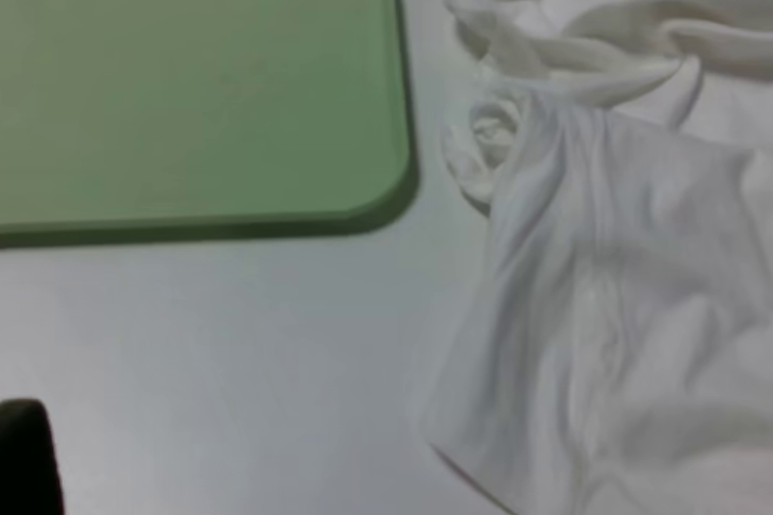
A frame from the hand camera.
the white fabric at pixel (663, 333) lateral displacement from the gripper axis	right: 10.1 centimetres
the white fabric depth along approach from fingertips	22.4 centimetres
